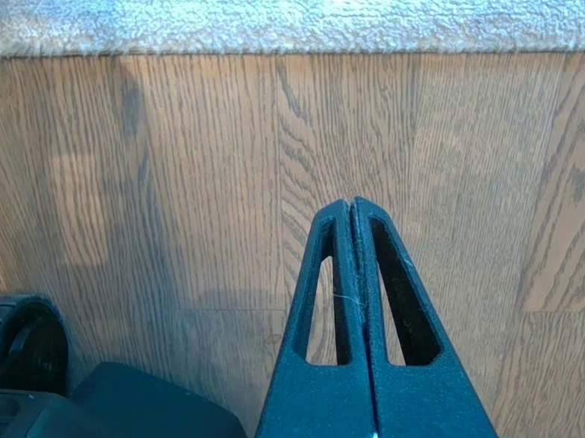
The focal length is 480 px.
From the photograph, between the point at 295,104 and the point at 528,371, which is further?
the point at 528,371

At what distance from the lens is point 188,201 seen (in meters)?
0.482

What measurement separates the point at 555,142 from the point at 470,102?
9.0 centimetres

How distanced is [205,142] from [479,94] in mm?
253

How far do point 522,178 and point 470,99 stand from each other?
0.094 m

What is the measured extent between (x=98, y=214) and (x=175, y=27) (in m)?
0.205

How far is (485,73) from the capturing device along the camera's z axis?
41.2cm

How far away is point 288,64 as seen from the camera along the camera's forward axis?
0.424 m

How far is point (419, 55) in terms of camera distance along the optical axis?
412mm

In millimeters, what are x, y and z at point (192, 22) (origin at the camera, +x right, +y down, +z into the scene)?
(-83, -164, 409)

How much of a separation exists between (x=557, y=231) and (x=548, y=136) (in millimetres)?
98

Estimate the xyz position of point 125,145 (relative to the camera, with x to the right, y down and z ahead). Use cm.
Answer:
(-15.9, -6.9, 46.5)

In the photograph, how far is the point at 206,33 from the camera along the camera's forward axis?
0.412m

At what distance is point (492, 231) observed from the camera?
0.468 meters

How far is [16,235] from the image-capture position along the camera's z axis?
1.683 ft

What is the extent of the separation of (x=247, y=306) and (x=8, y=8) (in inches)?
13.76

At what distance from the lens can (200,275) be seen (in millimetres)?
515

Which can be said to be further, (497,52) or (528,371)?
(528,371)

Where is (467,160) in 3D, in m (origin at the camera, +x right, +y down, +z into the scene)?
(0.164, -0.054, 0.443)

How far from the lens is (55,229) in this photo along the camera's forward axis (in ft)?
1.662

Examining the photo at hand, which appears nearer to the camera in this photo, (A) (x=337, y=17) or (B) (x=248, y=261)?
(A) (x=337, y=17)
